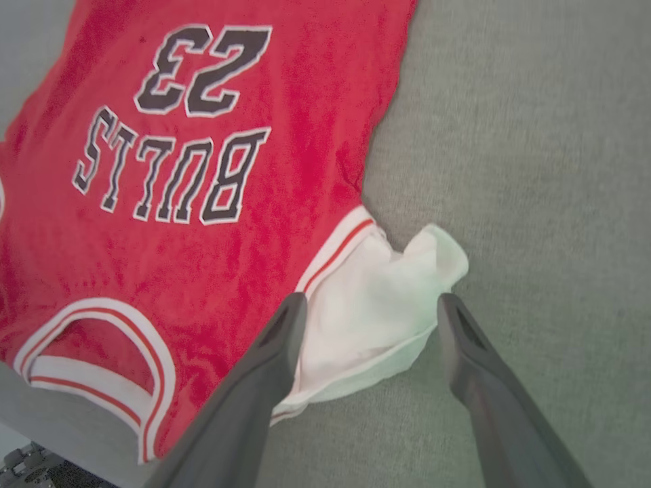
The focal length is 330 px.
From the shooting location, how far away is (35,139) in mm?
298

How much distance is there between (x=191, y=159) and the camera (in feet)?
0.774

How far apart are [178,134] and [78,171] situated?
93 mm

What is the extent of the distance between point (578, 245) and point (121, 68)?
13.65 inches

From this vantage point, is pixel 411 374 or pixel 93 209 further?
pixel 93 209

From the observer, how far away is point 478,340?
0.084 metres

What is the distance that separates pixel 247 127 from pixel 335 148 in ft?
0.211

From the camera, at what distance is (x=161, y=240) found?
0.232 meters

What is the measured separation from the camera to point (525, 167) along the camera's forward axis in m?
0.169

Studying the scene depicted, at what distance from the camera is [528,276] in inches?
6.19

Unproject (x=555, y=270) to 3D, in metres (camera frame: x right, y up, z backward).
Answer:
(0.114, -0.013, -0.154)

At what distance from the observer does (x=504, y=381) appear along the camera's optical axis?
0.070 metres

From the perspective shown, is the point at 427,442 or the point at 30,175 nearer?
the point at 427,442

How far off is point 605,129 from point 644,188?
0.037 meters

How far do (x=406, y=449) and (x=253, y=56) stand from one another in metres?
0.262

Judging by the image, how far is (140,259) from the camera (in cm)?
23.6

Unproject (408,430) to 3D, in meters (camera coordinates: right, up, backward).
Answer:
(0.043, -0.097, -0.168)

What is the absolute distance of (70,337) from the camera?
9.87 inches

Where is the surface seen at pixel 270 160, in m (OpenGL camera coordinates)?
(-0.034, 0.051, -0.213)

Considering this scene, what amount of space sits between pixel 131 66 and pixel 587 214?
33.7 centimetres
